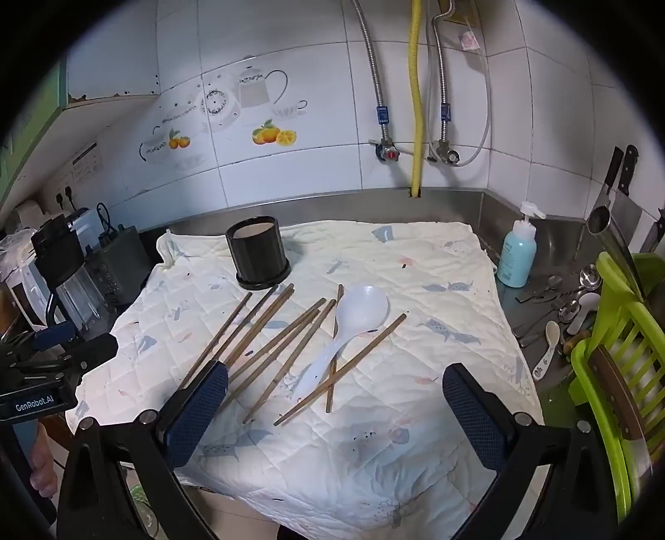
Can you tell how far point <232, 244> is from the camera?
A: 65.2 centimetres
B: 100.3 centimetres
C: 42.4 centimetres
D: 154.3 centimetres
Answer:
C
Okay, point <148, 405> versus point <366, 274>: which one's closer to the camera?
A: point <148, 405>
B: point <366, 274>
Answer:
A
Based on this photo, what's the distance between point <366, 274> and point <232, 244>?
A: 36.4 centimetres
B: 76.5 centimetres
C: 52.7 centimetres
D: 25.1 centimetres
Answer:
D
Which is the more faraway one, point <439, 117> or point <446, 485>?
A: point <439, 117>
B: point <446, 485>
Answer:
A
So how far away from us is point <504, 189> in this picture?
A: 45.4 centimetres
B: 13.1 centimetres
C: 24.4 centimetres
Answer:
A
